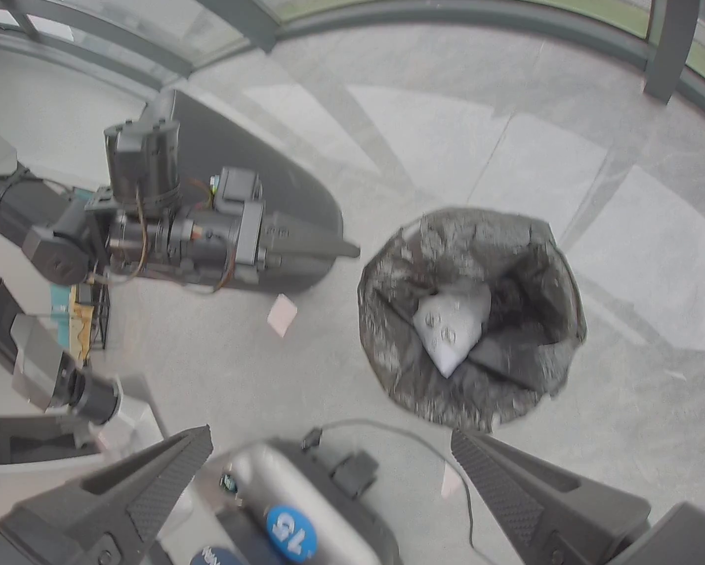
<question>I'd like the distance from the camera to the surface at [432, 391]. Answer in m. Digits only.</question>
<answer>0.268</answer>
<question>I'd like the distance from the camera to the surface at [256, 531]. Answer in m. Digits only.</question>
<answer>0.287</answer>
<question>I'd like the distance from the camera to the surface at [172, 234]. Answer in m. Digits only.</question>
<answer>0.169</answer>
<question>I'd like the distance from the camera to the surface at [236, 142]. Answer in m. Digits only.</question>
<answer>0.340</answer>
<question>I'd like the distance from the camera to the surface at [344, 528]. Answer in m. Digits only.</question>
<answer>0.282</answer>
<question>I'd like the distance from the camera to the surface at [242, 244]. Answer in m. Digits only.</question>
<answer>0.176</answer>
